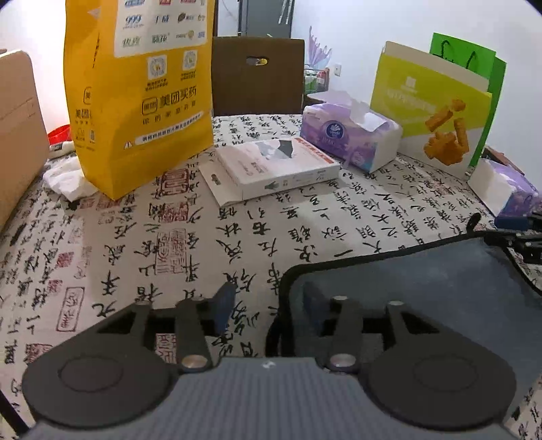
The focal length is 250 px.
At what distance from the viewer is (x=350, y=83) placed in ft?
4.84

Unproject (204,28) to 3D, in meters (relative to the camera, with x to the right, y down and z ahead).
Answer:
(-0.074, -0.225, 0.217)

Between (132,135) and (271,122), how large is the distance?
29.6 cm

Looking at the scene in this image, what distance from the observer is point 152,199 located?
0.26 m

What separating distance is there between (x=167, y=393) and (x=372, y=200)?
11.51 inches

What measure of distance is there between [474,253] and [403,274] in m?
0.12

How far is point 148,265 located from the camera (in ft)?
0.65

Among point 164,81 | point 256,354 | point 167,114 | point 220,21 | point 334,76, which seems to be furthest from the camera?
point 220,21

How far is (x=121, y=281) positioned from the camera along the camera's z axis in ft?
0.60

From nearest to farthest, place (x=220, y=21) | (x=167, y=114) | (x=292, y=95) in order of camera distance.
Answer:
(x=167, y=114) < (x=292, y=95) < (x=220, y=21)

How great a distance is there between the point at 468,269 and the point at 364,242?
0.12m

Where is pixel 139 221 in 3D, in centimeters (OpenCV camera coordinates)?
(-13.4, -0.5, 23.6)

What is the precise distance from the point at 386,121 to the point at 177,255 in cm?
31.2

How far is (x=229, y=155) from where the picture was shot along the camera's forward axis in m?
0.30

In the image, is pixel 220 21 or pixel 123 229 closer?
pixel 123 229

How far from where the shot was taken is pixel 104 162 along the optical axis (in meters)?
0.23

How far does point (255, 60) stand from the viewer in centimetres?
85.6

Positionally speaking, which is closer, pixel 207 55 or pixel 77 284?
pixel 77 284

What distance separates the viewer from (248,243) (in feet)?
0.74

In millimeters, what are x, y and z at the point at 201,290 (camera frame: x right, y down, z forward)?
(-52, 50, 186)

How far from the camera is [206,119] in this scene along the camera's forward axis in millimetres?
320

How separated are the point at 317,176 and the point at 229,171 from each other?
0.10 meters
